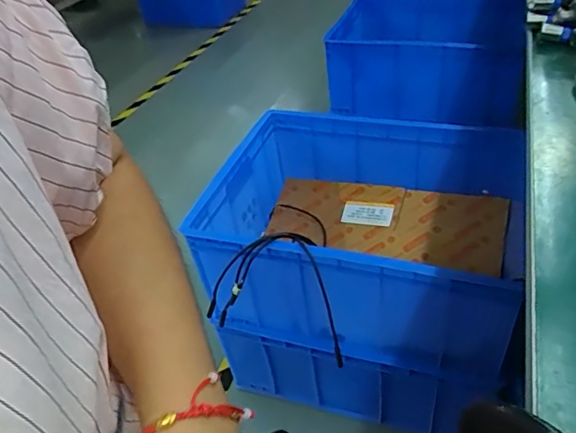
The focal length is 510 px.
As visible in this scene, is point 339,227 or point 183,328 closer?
point 183,328

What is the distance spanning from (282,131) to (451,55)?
1.689ft

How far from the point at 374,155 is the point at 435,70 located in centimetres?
40.4

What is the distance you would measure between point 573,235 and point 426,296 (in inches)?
8.56

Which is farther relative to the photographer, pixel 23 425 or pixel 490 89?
pixel 490 89

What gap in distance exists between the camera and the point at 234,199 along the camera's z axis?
98.4 centimetres

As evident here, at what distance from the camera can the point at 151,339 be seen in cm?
29.9

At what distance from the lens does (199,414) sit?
270 mm

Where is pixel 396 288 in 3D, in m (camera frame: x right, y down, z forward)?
(0.161, 0.106, 0.748)

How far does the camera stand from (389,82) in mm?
1357

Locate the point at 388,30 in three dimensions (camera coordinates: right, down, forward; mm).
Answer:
(288, -532, 1432)

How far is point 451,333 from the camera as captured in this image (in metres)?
0.763

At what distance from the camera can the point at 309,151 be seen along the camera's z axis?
110.8cm

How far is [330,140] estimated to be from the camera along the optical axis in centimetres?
107.0

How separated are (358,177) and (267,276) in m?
0.387

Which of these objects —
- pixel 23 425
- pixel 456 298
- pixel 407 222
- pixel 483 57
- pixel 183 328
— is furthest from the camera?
pixel 483 57

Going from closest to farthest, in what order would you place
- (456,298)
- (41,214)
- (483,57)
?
(41,214), (456,298), (483,57)

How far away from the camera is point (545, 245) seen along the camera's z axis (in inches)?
24.46

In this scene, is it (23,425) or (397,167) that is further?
(397,167)

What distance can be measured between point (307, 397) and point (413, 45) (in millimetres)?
900

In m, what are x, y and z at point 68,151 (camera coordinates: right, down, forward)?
(-0.115, -0.034, 0.270)

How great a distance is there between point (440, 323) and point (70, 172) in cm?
62.4

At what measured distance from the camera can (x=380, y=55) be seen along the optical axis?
133.8 centimetres
